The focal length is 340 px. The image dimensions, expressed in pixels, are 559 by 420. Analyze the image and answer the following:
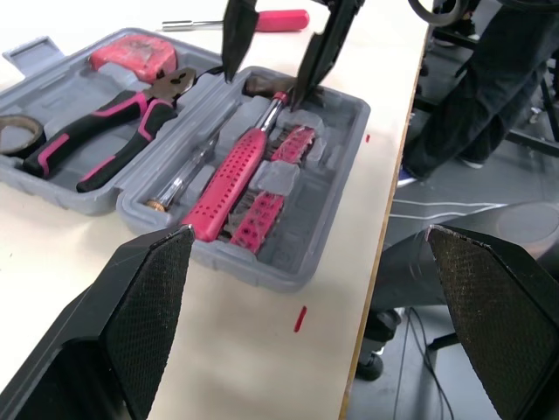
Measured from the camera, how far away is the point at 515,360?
66 millimetres

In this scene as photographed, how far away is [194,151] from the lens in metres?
0.246

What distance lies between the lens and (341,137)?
284 mm

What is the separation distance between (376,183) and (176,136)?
0.158 meters

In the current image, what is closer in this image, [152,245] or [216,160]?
[152,245]

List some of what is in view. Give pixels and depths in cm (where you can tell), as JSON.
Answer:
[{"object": "pink-handled screwdriver", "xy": [262, 19]}, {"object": "pink tape measure", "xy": [131, 52], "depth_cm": 30.2}, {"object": "tape roll", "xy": [17, 131], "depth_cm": 23.5}, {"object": "slim screwdriver", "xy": [188, 170], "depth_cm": 23.4}]

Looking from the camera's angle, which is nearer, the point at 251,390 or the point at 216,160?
the point at 251,390

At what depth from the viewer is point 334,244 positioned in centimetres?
22.9

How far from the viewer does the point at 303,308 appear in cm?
19.4

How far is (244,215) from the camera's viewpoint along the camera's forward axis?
0.211 metres

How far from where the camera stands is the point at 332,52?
225mm

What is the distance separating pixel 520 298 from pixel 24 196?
0.819 ft

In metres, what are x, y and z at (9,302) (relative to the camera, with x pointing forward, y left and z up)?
(0.167, 0.134, -0.046)

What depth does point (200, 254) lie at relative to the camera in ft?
0.617

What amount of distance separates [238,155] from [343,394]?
161 millimetres

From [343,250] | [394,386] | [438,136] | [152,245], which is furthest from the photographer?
[438,136]

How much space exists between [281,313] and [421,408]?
2.860ft

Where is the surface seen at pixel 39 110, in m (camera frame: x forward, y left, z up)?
(0.253, 0.179, 0.073)
